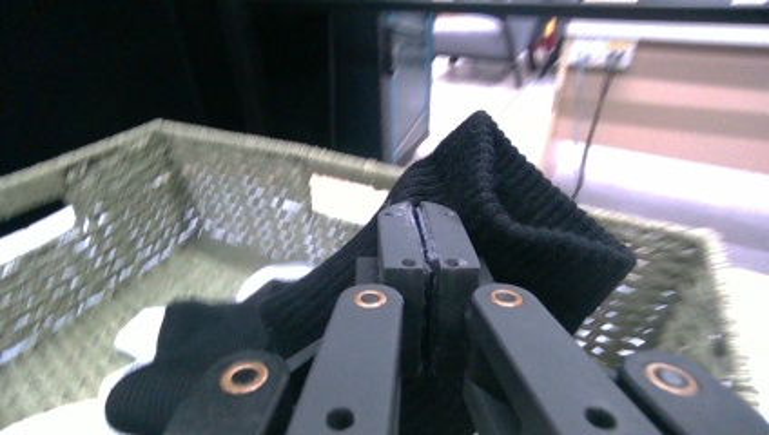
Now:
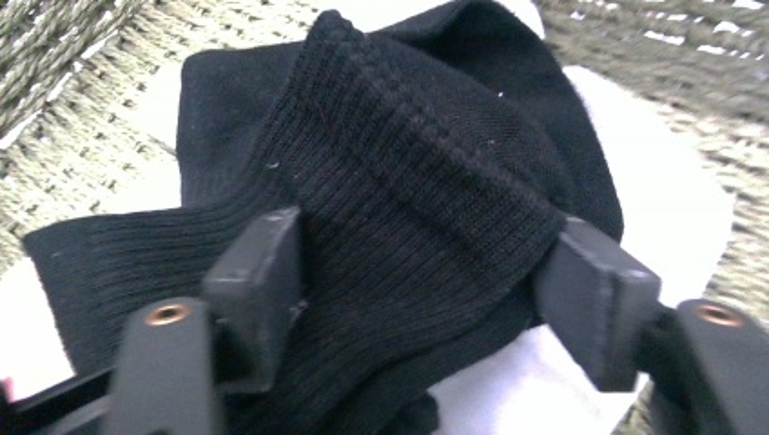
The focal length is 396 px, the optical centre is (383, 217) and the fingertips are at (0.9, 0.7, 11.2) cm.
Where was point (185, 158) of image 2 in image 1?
[162, 344]
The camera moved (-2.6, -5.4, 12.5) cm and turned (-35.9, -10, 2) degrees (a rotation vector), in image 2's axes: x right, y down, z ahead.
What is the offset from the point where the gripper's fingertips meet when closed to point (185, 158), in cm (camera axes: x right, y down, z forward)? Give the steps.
Same point in image 1: (162, 344)
Lens distortion: too large to triangulate
Estimated depth ≈ 13.7 cm
Right of the camera = (x - centre x) · depth / focal length = (185 - 383) · 13.7 / 396 = -6.8 cm
Down from the camera = (y - centre y) · depth / focal length = (158 - 217) · 13.7 / 396 = -2.0 cm
Offset = (right, down, depth) - fingertips = (-6.8, -2.0, 13.7) - (0.9, 0.7, 11.2) = (-7.7, -2.7, 2.5) cm
If I closed now, would that point be between the fingertips? no
